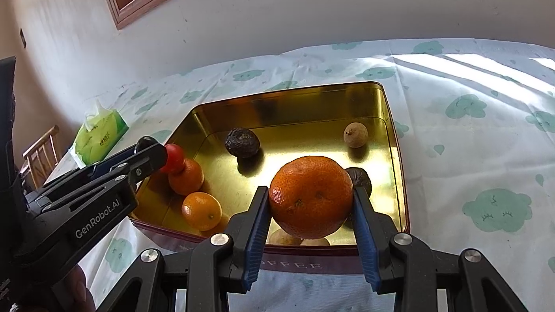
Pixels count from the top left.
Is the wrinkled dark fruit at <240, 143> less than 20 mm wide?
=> No
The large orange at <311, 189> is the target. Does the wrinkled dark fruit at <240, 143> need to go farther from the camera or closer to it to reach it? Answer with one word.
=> Closer
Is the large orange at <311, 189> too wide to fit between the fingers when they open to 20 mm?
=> Yes
